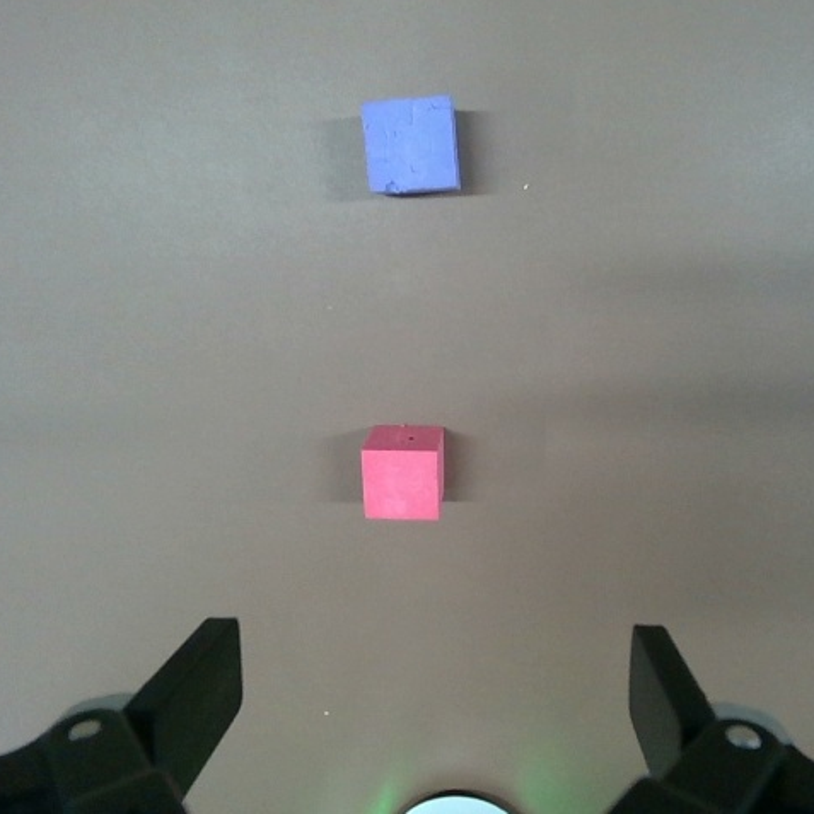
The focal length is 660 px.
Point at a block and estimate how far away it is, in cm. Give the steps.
Pixel: (410, 132)
Opposite edges: (407, 99), (414, 193)
Size in the image = √((414 − 407)² + (193 − 99)²) = 94 px
Actual size ≈ 6.0 cm
Depth = focal length × actual size ÷ size in the image = 660 × 6.0 ÷ 94 = 42.1 cm
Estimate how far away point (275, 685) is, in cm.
64.8
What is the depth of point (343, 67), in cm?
48.7
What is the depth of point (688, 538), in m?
0.591
